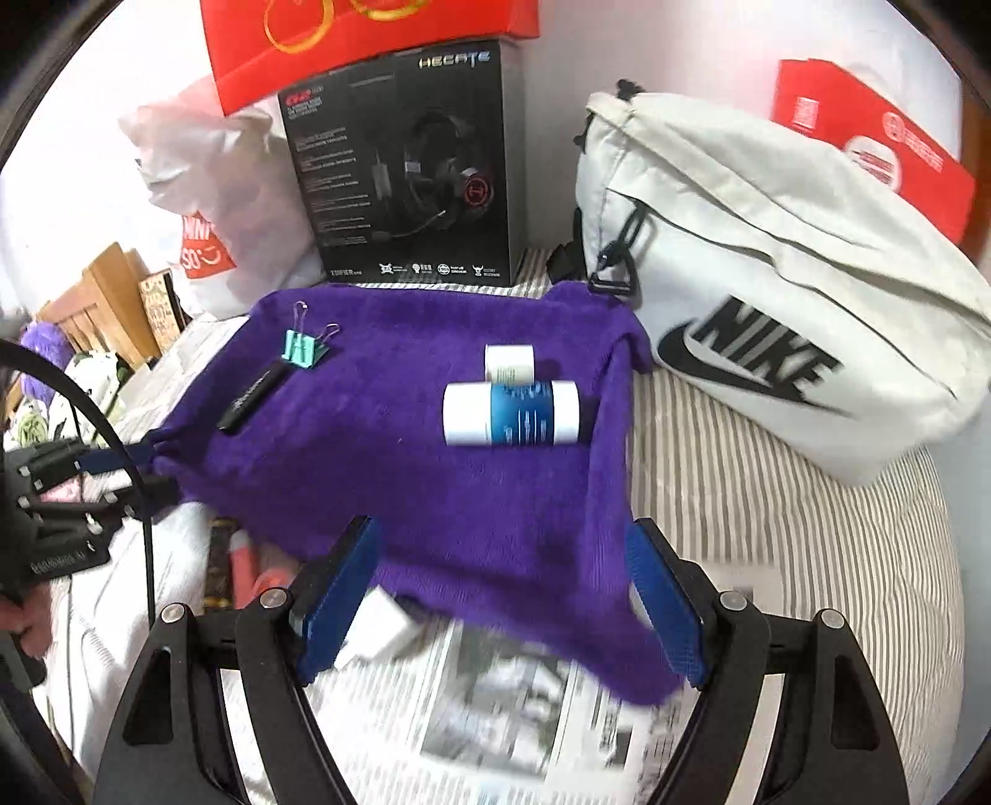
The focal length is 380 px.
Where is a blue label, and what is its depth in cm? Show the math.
Position in the image: (521, 409)
Endpoints: (491, 414), (553, 413)
Apparent size = √((553 - 491)² + (414 - 413)²) = 62 px
Actual size ≈ 3.4 cm
Distance = focal length · actual size / apparent size = 380 · 3.4 / 62 = 20.8 cm
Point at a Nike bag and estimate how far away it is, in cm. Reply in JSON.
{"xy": [772, 272], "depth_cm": 16.8}
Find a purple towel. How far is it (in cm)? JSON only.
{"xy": [503, 537], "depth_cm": 19.5}
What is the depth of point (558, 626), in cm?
13.7
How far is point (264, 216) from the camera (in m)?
0.283
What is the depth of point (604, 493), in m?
0.178
